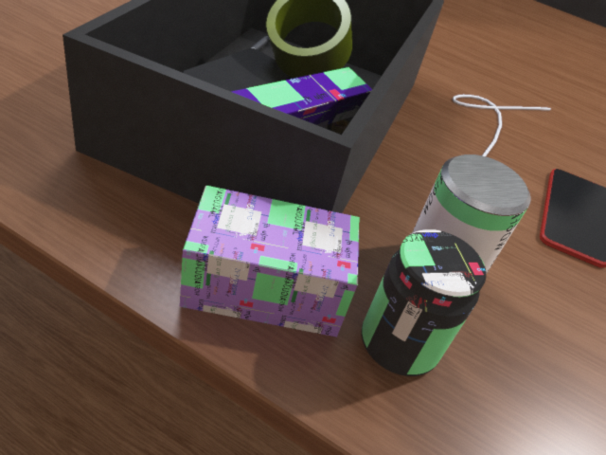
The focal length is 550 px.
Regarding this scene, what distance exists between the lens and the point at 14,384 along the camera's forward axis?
102.7 cm

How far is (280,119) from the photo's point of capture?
430 mm

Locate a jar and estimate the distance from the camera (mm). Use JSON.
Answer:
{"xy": [422, 301], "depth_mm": 369}

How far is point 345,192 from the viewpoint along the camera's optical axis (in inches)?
19.80

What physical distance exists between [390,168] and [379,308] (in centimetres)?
25.5

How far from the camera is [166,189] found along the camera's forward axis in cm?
52.6

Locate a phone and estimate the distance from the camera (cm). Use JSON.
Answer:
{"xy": [575, 217], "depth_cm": 60.6}

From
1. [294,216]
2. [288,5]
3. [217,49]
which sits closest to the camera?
[294,216]

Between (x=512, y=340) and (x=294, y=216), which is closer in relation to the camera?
(x=294, y=216)

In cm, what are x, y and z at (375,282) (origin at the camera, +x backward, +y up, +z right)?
(-49.1, -4.9, 6.4)

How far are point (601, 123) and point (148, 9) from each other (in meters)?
0.642

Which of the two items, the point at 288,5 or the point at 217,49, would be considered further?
the point at 217,49

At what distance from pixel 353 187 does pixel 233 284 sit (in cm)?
19.7

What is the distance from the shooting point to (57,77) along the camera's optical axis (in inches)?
24.62

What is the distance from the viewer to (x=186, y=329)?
1.375ft

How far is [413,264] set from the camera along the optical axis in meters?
0.369

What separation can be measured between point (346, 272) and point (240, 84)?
0.292 m

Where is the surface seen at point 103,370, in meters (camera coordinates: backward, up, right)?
(-1.081, -0.278, -0.389)

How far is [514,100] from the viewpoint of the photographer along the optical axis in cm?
80.0
